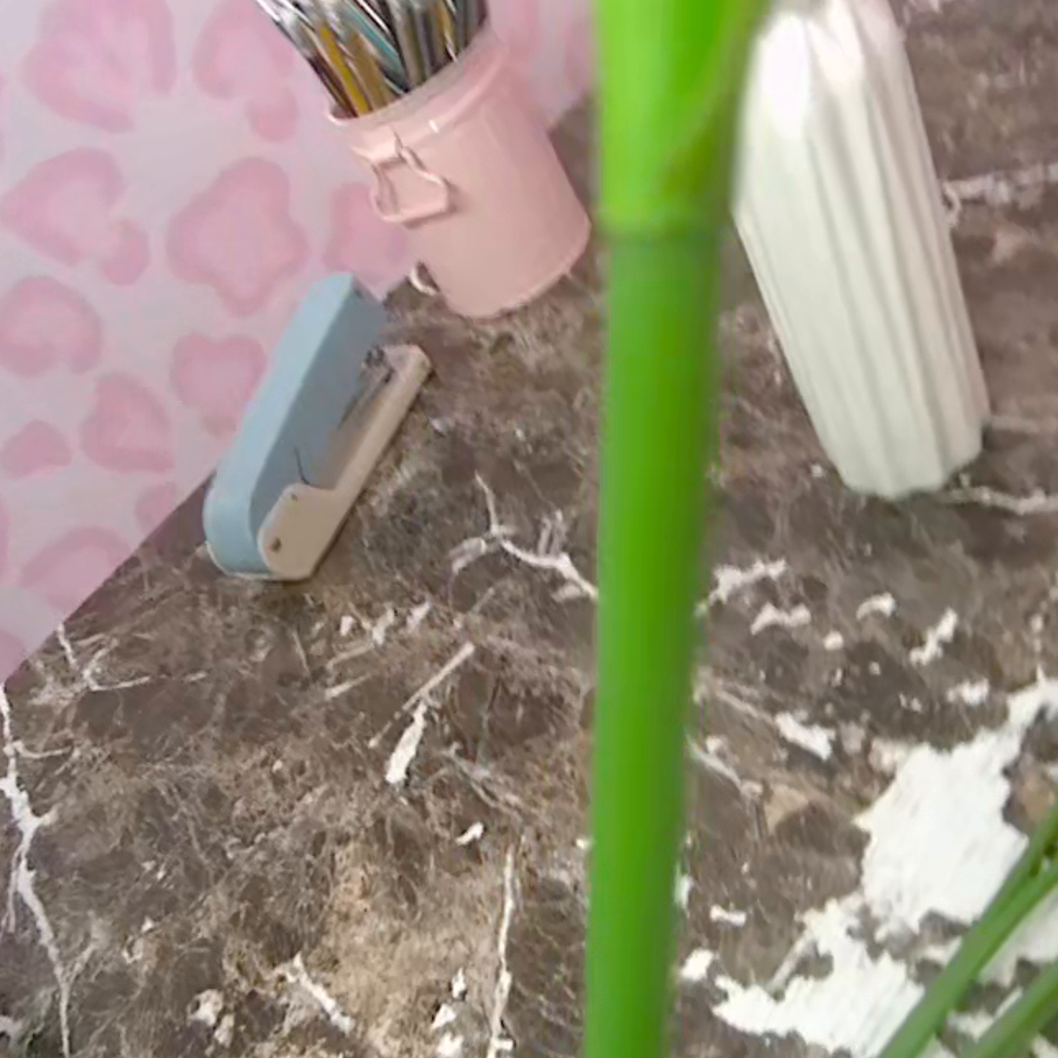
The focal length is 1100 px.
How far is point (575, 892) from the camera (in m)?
0.355
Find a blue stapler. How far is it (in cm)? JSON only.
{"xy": [342, 383], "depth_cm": 54.3}
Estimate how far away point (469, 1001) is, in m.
0.349
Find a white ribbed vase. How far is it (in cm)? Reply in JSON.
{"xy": [835, 184], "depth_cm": 30.7}
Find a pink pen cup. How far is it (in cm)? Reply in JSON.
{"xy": [464, 165], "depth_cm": 54.1}
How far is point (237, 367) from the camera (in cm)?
70.7
